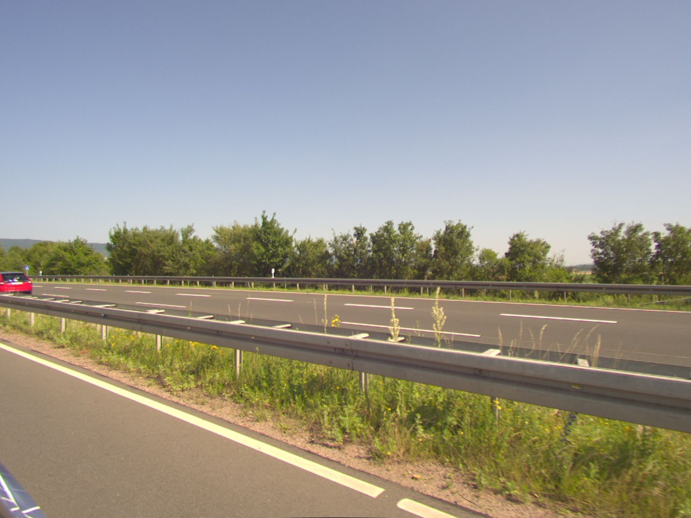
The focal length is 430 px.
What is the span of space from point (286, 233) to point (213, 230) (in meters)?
6.13

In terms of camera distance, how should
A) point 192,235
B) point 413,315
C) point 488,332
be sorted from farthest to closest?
point 192,235 → point 413,315 → point 488,332

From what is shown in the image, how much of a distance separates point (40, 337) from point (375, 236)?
1953cm

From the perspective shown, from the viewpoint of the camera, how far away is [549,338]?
9.33 meters

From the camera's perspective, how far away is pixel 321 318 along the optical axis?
13.4 metres

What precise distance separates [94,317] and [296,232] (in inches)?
1035

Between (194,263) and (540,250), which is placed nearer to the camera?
(540,250)

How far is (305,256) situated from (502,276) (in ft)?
42.9

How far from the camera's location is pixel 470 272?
2399cm

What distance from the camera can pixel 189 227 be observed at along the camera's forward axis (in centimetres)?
4059

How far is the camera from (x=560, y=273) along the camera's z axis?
2108cm

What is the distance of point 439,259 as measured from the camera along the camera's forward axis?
23.8 m

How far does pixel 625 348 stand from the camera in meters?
8.23

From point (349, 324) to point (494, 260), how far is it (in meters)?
13.3

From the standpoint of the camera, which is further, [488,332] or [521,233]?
[521,233]

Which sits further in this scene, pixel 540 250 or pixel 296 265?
pixel 296 265

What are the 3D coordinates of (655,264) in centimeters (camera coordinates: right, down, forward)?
(1498, 25, 2110)

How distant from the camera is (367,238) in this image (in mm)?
28133

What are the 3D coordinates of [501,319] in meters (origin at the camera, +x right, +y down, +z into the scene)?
(4.49, 1.69, 12.50)

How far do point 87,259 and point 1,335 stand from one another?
56.1 meters

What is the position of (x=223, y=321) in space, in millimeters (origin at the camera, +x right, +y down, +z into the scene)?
(-3733, 1870, 13104)

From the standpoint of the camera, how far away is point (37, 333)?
9.43 m

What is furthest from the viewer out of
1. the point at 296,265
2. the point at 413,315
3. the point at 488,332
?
the point at 296,265
